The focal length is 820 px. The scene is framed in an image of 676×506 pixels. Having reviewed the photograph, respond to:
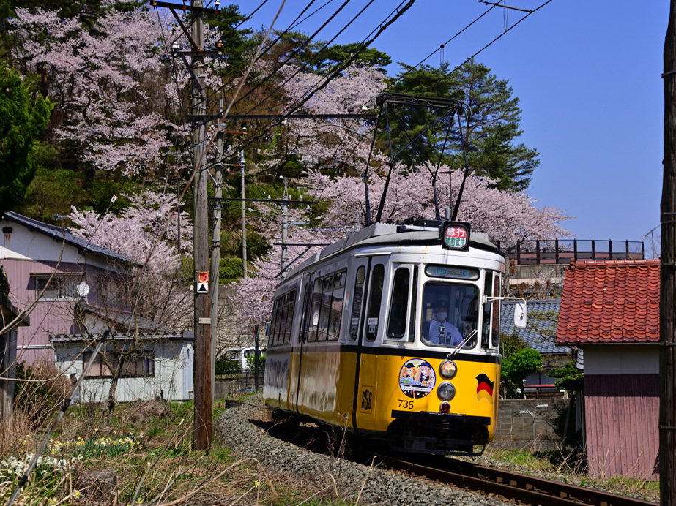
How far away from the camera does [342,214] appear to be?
40.7m

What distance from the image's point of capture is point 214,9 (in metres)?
14.1

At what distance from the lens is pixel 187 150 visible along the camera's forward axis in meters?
47.2

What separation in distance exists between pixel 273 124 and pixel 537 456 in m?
11.0

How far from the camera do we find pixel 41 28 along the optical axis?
45.2 m

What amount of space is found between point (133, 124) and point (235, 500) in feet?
140

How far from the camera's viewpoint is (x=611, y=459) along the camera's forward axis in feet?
53.0

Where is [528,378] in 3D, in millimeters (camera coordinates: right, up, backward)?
(8039, -5303, -34656)

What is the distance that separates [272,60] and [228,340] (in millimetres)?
19630

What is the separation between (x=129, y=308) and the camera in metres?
33.7

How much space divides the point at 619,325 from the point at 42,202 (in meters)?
31.7

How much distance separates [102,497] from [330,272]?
674 cm

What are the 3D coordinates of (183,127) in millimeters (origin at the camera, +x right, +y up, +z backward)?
(-8381, 6812, -44375)

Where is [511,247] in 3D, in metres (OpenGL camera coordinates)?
(9.99, 0.32, -47.23)

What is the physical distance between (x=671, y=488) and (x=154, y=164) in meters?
43.4

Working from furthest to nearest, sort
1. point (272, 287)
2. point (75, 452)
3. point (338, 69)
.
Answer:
point (272, 287) > point (338, 69) > point (75, 452)

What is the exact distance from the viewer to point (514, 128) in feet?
192

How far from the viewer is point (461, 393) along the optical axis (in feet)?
33.3

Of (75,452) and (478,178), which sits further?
(478,178)

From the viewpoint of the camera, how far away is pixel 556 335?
1713 cm

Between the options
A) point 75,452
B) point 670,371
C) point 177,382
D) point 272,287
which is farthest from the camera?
point 272,287

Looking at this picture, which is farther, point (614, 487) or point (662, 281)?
point (614, 487)

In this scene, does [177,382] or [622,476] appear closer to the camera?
[622,476]
